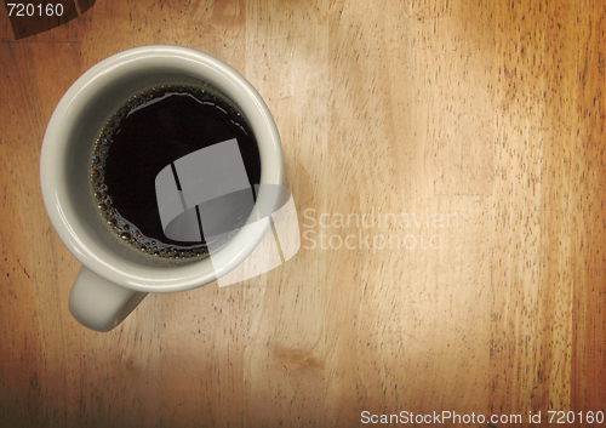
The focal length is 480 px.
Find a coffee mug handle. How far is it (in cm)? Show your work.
Pixel: (101, 301)
Endpoints: (70, 294), (132, 309)
Apparent size = √((132 - 70)² + (309 - 294)²) = 64 px
Actual size ≈ 2.3 cm
Depth = focal length · actual size / apparent size = 480 · 2.3 / 64 = 17.2 cm
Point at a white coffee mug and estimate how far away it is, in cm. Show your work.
Pixel: (76, 203)
Endpoints: (93, 329), (176, 47)
Apparent size = √((176 - 93)² + (329 - 47)²) = 294 px
Actual size ≈ 10.3 cm
Depth = focal length · actual size / apparent size = 480 · 10.3 / 294 = 16.8 cm
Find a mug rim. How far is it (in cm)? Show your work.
Pixel: (62, 198)
Endpoints: (106, 278), (205, 55)
Apparent size = √((205 - 106)² + (278 - 55)²) = 244 px
Actual size ≈ 8.4 cm
Depth = focal length · actual size / apparent size = 480 · 8.4 / 244 = 16.5 cm
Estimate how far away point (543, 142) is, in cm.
25.8
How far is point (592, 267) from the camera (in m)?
0.26
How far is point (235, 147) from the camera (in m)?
0.21
